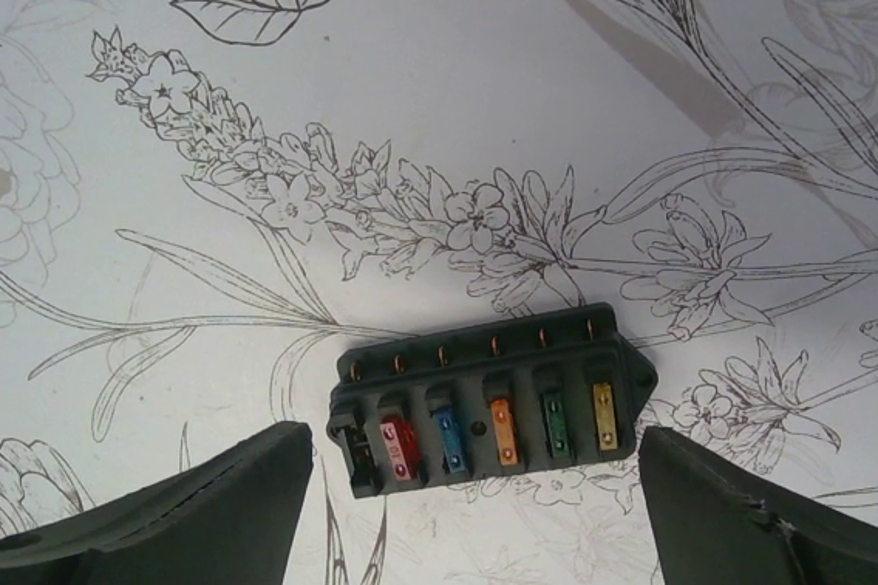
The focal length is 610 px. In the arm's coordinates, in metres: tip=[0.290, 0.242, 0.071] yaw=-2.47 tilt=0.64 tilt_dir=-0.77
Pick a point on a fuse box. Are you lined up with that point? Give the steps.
Fuse box: at (487, 418)
Spot straight below the gripper: (477, 395)
Error right in the picture ≈ 0.003 m
Error up in the picture ≈ -0.006 m
Picture right, in the arm's axes = (cos(yaw), sin(yaw)) = (cos(-2.47), sin(-2.47)) = (-0.783, -0.622)
Picture up, in the arm's axes = (-sin(yaw), cos(yaw)) = (0.622, -0.783)
Move = error right × picture right + error up × picture up = 0.003 × (-0.783, -0.622) + (-0.006) × (0.622, -0.783) = (-0.006, 0.003) m
New position = tip + move = (0.290, 0.242) + (-0.006, 0.003) = (0.284, 0.245) m
Length of the move = √((-0.006)² + 0.003²) = 0.007 m
Lined up (within 0.02 m)? 0.007 < 0.02, so yes
